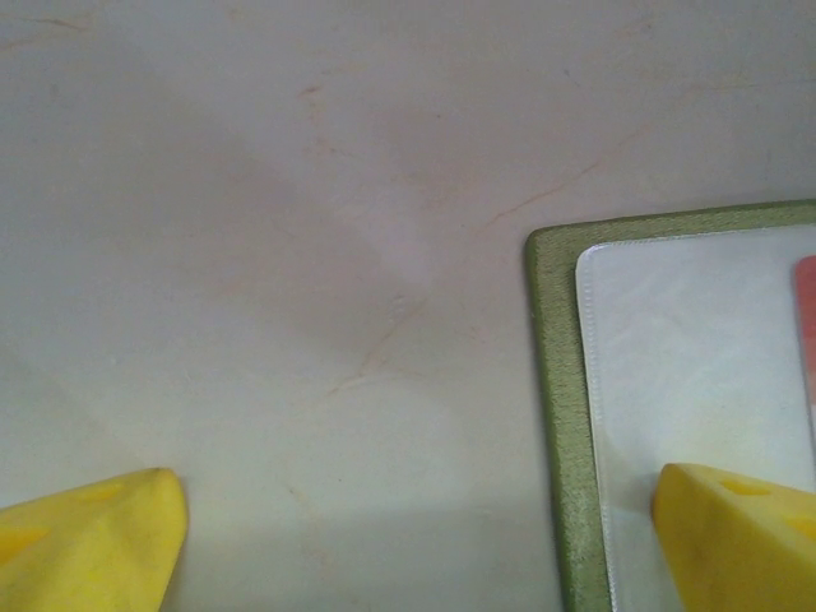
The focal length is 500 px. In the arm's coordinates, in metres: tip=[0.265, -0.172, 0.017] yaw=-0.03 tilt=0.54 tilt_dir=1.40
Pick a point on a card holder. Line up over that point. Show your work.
Card holder: pixel (561, 408)
Going straight down, the gripper lands at: (415, 487)
Offset right in the image ~ 0.029 m
Offset up in the image ~ 0.014 m
Image right, in the arm's axes = (cos(yaw), sin(yaw)) = (cos(-0.03), sin(-0.03)) = (1.000, -0.030)
Image up, in the arm's axes = (-sin(yaw), cos(yaw)) = (0.030, 1.000)
Move = offset right * image right + offset up * image up = 0.029 * (1.000, -0.030) + 0.014 * (0.030, 1.000) = (0.029, 0.013) m
New position = tip + move = (0.265, -0.172) + (0.029, 0.013) = (0.294, -0.159) m
Length of the move = sqrt(0.029**2 + 0.013**2) = 0.032 m
Lined up before moving (within 0.02 m)? 0.032 >= 0.02, so no
